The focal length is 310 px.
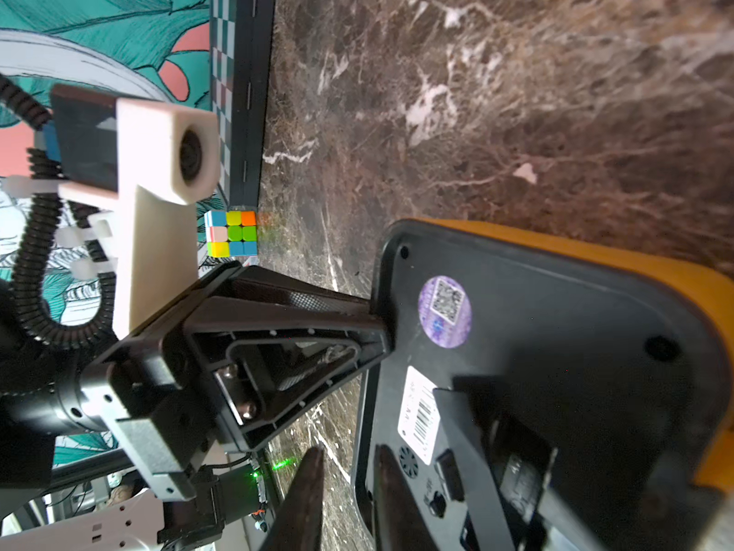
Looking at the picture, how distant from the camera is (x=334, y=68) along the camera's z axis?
0.720 feet

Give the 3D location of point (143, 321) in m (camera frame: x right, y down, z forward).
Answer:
(-0.095, 0.018, 0.123)

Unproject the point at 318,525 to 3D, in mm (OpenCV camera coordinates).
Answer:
(-12, 55, 71)

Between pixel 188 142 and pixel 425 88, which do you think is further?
pixel 425 88

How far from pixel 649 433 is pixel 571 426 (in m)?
0.01

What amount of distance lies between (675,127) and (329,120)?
19.3 cm

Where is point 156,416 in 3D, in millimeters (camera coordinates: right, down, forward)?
(-76, 47, 104)

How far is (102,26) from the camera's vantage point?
0.37 m

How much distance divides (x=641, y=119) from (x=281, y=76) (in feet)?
0.96

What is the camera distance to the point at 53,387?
0.14m

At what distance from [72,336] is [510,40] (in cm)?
21.6

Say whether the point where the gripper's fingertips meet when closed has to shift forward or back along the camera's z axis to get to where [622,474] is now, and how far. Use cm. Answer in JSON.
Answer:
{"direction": "back", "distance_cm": 2.4}

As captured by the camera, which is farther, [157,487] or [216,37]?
[216,37]

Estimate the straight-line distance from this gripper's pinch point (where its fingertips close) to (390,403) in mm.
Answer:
46

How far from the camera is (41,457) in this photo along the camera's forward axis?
153 millimetres

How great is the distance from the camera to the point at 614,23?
96mm

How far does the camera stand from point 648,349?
66 mm

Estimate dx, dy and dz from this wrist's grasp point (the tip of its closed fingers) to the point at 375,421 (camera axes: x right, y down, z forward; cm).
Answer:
(1.0, 1.2, 5.4)

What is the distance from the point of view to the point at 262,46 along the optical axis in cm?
30.5

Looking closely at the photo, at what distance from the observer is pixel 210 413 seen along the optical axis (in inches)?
4.95

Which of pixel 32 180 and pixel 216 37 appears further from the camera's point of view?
pixel 216 37

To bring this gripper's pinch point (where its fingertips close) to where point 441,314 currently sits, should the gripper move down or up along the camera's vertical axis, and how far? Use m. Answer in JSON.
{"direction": "up", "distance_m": 0.040}

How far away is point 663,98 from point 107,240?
19.8 cm

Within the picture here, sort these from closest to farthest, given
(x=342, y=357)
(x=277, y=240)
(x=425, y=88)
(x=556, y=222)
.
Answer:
(x=556, y=222) < (x=342, y=357) < (x=425, y=88) < (x=277, y=240)

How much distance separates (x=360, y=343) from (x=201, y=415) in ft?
0.24

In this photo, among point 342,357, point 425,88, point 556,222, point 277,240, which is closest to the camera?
point 556,222

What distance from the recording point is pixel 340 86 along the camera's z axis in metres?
0.22
